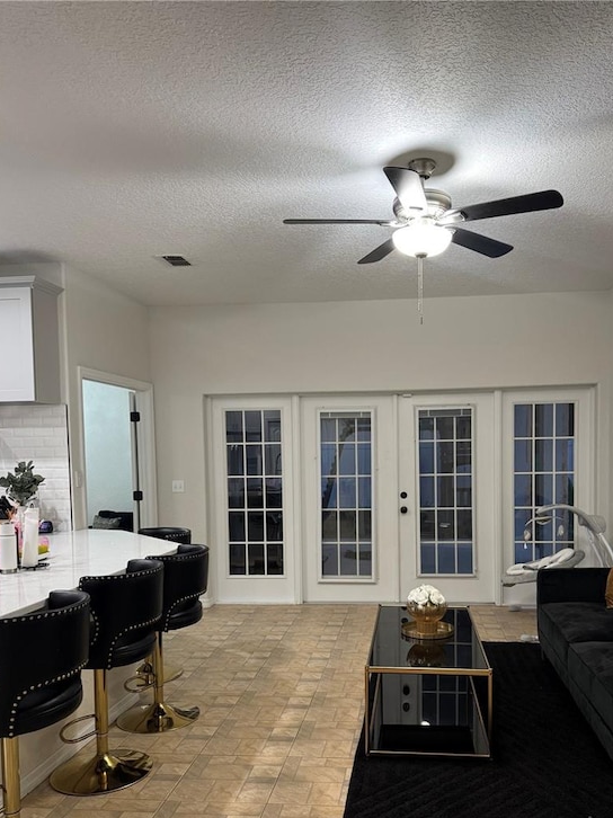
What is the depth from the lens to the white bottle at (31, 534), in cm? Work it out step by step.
Opposite edges: (31, 506), (29, 568)
True size across the view ≈ 33.6 cm
Size in the image = √((31 - 29)² + (568 - 506)²) = 62 px
Focal length ≈ 650 px
Depth = focal length · true size / size in the image = 650 · 33.6 / 62 = 352.3 cm
